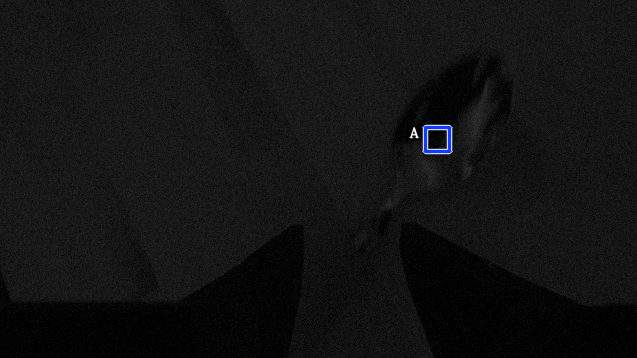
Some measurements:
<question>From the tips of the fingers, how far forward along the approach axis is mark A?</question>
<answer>The approach depth from the fingertips to mark A is about 17 millimetres.</answer>
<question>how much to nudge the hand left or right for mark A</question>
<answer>The arm's lateral step to align the jaws with mark A is 32 millimetres right.</answer>
